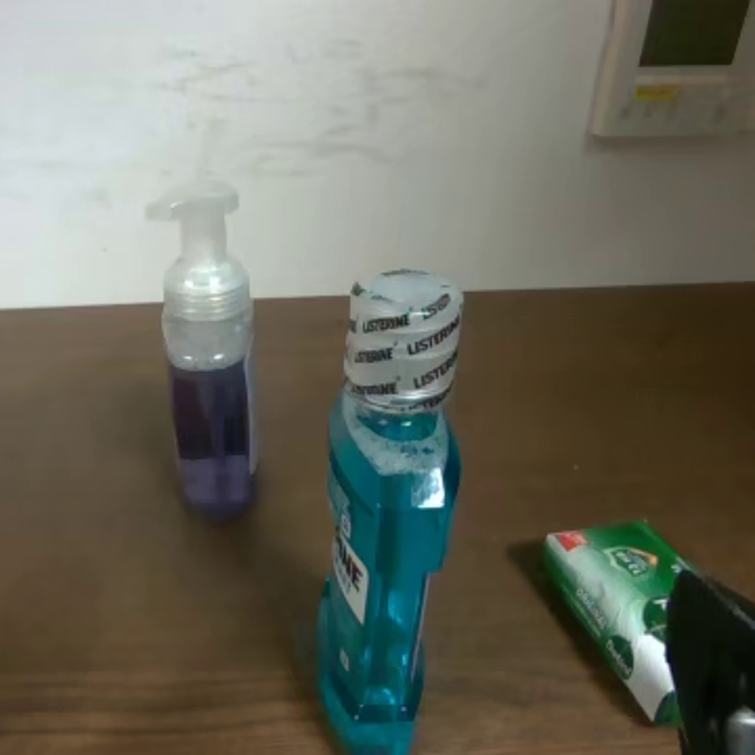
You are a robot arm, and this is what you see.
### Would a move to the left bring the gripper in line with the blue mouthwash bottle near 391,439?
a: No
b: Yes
a: No

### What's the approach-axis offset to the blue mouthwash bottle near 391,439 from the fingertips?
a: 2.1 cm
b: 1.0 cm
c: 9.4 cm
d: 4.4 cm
c: 9.4 cm

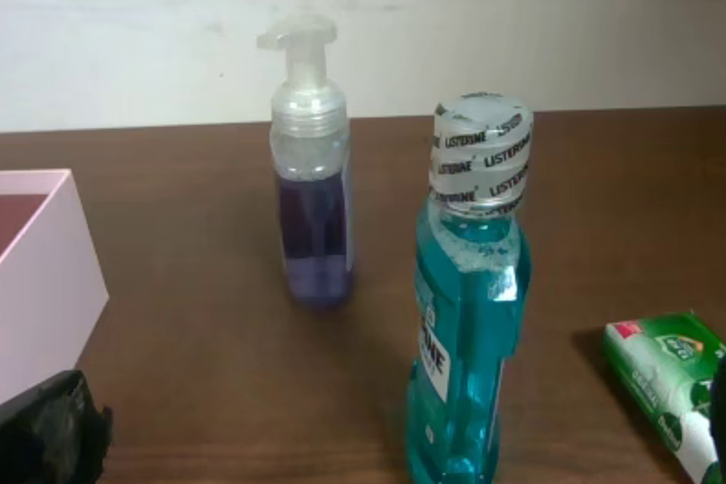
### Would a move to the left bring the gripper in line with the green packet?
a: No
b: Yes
a: No

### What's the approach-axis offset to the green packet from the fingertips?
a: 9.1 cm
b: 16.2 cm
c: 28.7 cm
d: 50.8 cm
b: 16.2 cm

